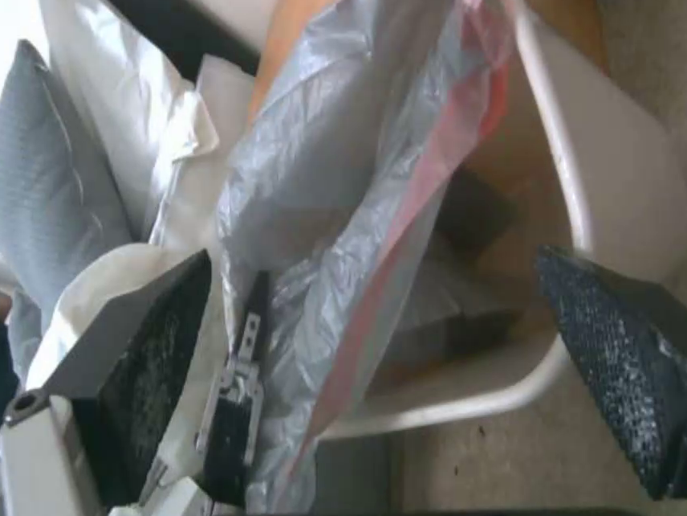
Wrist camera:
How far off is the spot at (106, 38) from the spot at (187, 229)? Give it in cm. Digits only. 31
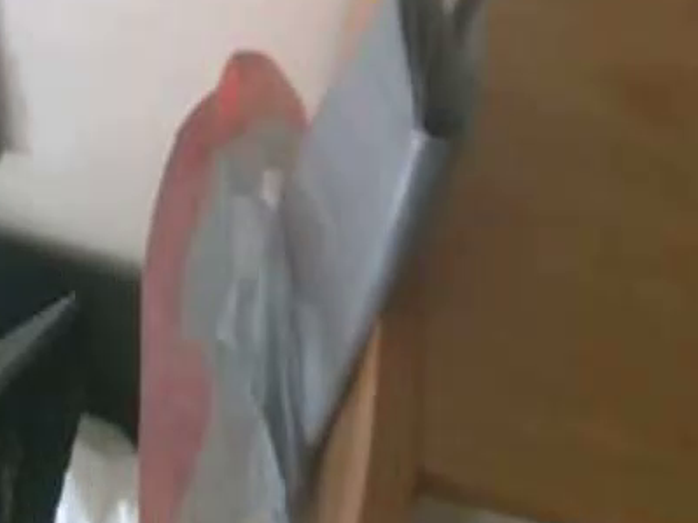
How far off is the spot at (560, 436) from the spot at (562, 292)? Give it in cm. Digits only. 3
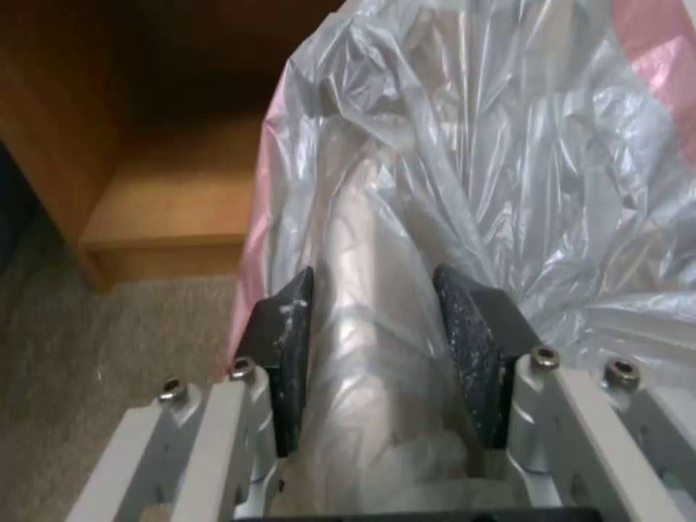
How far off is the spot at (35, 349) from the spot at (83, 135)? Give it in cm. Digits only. 19
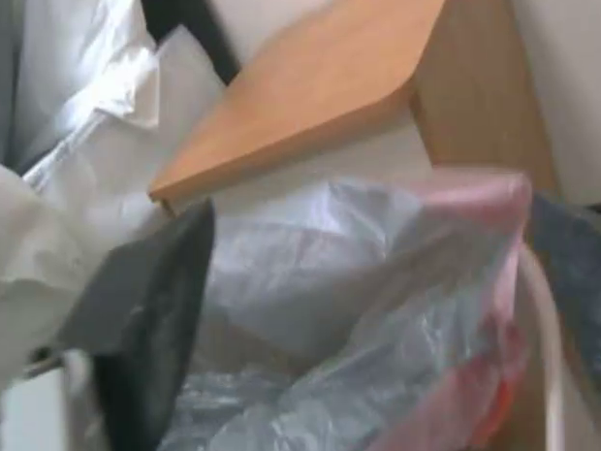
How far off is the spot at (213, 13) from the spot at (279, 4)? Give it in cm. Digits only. 14
